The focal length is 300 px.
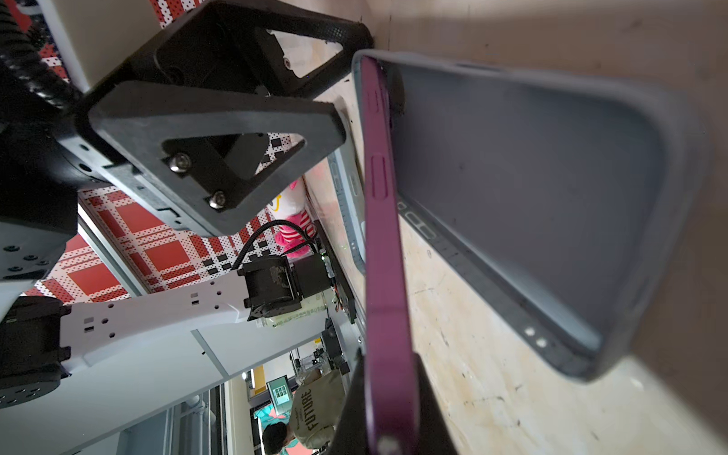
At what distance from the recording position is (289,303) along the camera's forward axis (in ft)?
1.61

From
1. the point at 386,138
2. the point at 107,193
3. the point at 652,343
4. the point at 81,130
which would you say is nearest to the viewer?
the point at 652,343

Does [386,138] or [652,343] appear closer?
[652,343]

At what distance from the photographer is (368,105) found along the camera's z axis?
0.354ft

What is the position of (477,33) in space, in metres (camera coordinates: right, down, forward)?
(0.032, -0.051, 0.079)

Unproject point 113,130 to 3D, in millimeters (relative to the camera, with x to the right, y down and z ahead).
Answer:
(-85, -31, 110)

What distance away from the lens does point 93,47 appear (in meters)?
0.12

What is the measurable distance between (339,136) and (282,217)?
0.55 metres

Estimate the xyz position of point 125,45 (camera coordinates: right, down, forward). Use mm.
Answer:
(-104, -75, 138)

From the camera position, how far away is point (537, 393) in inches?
4.40

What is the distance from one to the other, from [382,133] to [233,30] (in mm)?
121

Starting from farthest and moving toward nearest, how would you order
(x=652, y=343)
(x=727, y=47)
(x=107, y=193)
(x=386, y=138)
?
(x=107, y=193) → (x=386, y=138) → (x=652, y=343) → (x=727, y=47)

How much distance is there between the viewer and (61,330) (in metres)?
0.38

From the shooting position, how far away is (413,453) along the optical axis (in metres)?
0.06

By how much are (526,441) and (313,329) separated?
1.08 meters

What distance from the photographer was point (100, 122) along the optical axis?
107 mm

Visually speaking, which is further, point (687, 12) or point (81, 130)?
point (81, 130)

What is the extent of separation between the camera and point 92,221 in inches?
26.16

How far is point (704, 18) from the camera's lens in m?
0.04

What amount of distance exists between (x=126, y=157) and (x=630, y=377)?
0.564 feet

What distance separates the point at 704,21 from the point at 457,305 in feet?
0.43

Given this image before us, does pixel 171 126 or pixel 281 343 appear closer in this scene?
pixel 171 126

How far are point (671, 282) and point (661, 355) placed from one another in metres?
0.02
